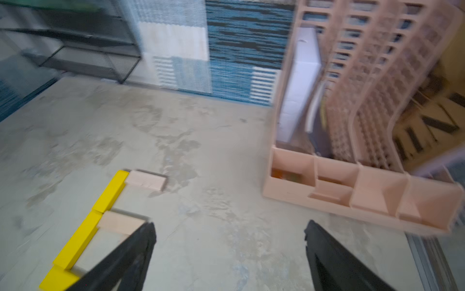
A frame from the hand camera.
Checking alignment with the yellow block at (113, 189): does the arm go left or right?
Left, that's it.
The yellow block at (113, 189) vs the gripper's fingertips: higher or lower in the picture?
The yellow block at (113, 189) is higher in the picture.
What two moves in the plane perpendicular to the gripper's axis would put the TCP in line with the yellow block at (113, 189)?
Move the gripper 26.1 centimeters to the left and 15.8 centimeters down.
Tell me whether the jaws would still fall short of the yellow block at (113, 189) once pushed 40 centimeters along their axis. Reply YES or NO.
NO
